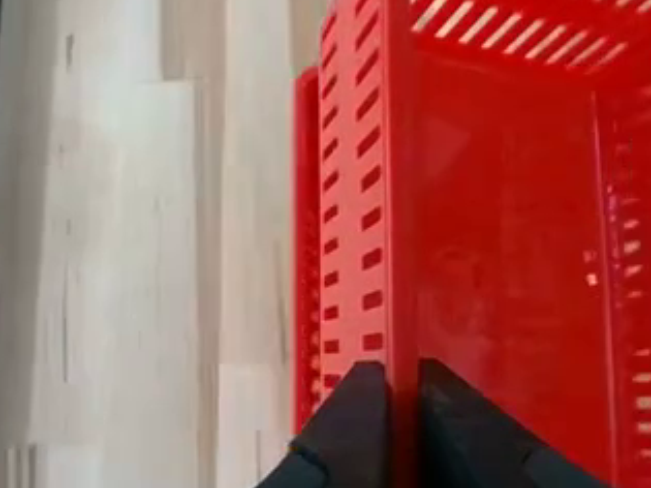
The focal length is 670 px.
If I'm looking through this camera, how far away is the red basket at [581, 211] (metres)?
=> 0.21 m.
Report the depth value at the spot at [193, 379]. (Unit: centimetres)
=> 25 cm.
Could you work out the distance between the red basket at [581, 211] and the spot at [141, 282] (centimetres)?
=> 16 cm.
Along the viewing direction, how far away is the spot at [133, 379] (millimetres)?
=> 255 mm.
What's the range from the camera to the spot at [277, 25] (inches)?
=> 11 in.
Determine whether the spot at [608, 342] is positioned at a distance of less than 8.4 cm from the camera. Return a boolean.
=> False
